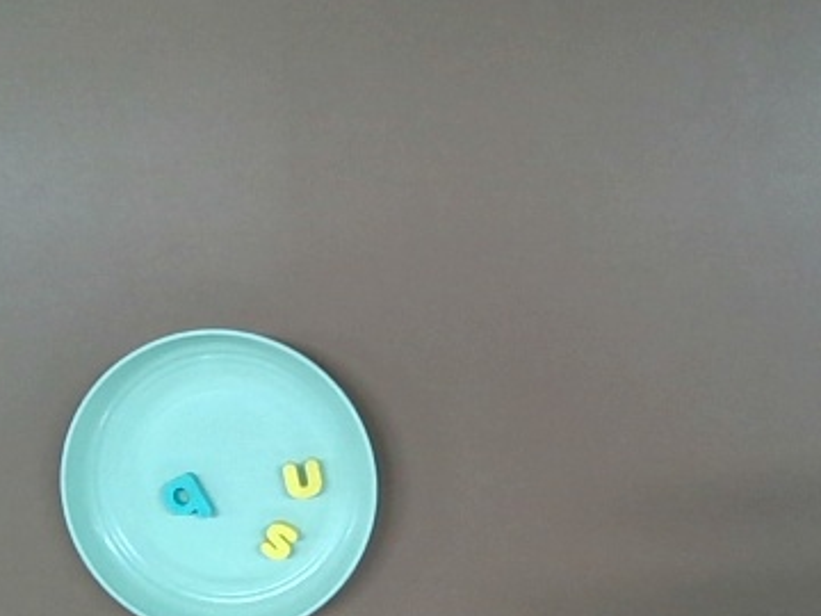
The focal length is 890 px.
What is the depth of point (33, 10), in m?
0.534
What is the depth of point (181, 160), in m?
0.546
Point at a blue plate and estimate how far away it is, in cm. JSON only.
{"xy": [226, 409], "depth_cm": 56.4}
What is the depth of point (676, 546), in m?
0.579
